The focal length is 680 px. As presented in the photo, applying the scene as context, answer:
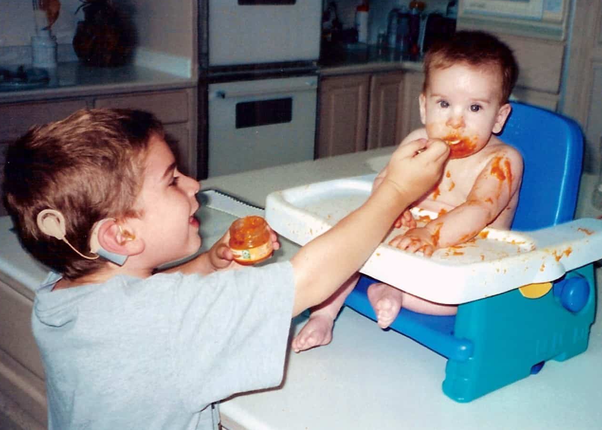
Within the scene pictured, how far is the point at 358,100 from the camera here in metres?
3.79

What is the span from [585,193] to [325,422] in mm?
1049

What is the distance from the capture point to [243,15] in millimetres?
3219

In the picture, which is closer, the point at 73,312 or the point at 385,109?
the point at 73,312

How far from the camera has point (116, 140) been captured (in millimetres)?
811

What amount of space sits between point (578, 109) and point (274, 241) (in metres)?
2.89

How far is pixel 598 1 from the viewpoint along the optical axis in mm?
3239

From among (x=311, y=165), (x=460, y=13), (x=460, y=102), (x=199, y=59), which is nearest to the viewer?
(x=460, y=102)

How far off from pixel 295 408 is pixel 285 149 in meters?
2.85

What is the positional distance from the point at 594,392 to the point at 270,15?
2783 millimetres

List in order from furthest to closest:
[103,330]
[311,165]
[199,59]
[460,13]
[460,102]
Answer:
[460,13] → [199,59] → [311,165] → [460,102] → [103,330]

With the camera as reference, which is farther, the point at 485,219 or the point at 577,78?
the point at 577,78

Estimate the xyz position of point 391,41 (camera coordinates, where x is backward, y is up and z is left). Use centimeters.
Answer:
(-441, 112, -59)

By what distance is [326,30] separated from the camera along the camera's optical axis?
4217mm

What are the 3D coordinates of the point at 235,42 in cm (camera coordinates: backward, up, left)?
(-322, 81, 31)

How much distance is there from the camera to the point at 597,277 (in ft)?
3.88

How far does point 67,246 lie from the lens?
0.82 meters

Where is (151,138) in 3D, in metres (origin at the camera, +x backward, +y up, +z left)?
(-0.85, 0.09, 0.18)

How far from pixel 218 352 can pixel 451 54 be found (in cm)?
69

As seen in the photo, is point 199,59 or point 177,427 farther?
point 199,59

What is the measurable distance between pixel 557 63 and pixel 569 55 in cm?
6

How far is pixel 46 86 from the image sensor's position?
107 inches
